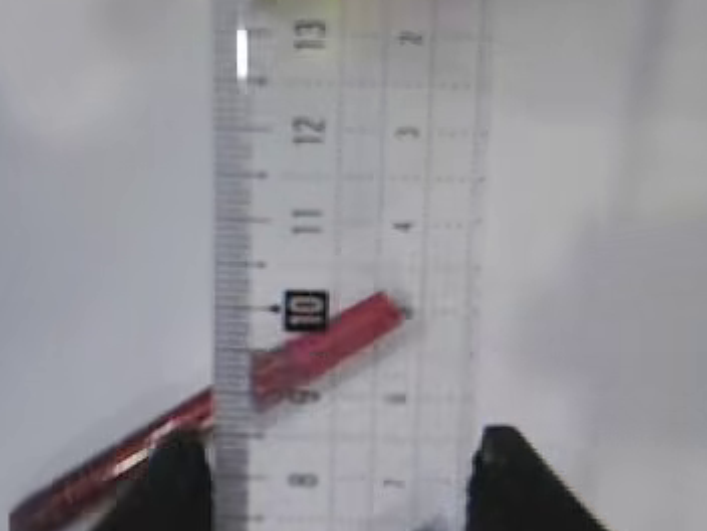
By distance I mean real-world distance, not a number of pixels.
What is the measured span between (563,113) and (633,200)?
0.034 metres

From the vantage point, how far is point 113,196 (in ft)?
1.082

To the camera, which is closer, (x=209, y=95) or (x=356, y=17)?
(x=356, y=17)

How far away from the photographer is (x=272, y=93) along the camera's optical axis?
103 mm

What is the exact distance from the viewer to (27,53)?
13.76 inches

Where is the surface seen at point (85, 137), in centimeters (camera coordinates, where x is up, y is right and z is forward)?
(4.4, -9.2, 33.7)

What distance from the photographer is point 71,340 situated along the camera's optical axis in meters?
0.322

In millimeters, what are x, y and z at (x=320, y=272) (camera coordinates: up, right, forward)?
(-1, -4, 107)

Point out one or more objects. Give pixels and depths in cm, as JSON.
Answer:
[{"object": "ruler", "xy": [350, 167], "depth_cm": 10.6}, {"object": "red glue", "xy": [101, 479], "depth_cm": 30.3}]

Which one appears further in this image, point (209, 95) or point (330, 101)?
point (209, 95)

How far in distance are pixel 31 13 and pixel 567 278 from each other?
211 millimetres

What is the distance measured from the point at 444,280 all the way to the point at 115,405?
0.226 m

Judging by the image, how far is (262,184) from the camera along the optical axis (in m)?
0.105

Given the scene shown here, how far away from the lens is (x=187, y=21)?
33.6 cm

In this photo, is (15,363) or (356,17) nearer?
(356,17)

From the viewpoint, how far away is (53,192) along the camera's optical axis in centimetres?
33.6

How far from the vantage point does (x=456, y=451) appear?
11.3 cm

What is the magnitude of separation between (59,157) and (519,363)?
170 millimetres
